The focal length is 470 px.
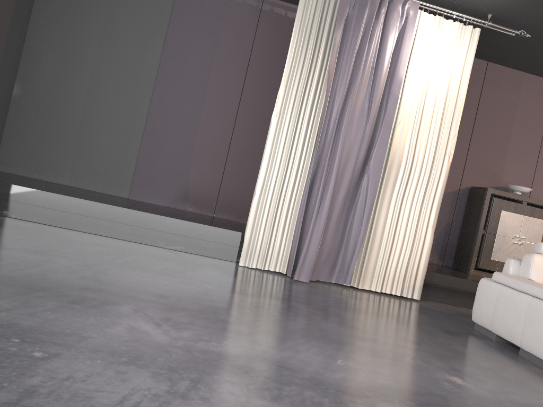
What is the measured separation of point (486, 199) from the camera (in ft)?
18.6

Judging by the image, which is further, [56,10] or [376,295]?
[56,10]

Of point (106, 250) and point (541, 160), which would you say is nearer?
point (106, 250)

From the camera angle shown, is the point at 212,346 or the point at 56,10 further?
the point at 56,10

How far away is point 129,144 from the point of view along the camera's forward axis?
5423 mm

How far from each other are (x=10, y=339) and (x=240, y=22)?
453 centimetres

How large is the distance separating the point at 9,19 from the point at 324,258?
13.0ft

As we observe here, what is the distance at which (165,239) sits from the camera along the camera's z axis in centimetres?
450

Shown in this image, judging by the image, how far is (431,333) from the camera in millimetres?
3532

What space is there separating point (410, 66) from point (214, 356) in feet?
11.8

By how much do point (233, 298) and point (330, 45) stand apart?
8.66ft

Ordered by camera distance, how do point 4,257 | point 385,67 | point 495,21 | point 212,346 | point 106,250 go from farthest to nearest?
point 495,21, point 385,67, point 106,250, point 4,257, point 212,346

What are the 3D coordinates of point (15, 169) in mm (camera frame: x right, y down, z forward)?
(-2859, -117, 5238)

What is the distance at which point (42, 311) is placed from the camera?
2196 mm

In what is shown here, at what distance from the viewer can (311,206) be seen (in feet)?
14.5

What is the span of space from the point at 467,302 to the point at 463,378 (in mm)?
2593

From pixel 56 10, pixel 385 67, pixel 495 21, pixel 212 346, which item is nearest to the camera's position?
pixel 212 346

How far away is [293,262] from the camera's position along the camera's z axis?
4374mm

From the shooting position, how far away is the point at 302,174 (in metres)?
4.56

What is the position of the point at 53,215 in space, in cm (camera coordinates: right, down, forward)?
(-201, 32, 434)

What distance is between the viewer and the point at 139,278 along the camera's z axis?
3.18 m

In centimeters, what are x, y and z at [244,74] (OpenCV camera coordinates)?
(-32, -125, 559)

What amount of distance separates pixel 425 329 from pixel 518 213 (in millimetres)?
2922
